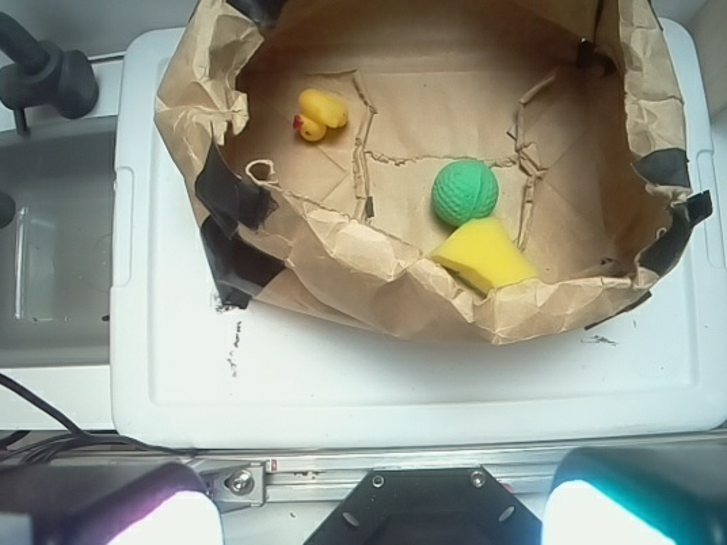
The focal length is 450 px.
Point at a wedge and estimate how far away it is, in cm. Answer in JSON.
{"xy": [486, 256], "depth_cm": 26.2}
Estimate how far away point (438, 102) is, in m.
0.300
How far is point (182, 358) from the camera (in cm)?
28.1
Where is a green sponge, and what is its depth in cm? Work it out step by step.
Position in the image: (465, 190)
Edge pixels: (431, 203), (496, 179)
Size in the image = sqrt((496 - 431)**2 + (203 - 179)**2) = 69 px
True size ~ 4.1 cm
Distance = focal length * true size / size in the image = 450 * 4.1 / 69 = 26.7 cm
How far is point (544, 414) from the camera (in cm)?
27.2
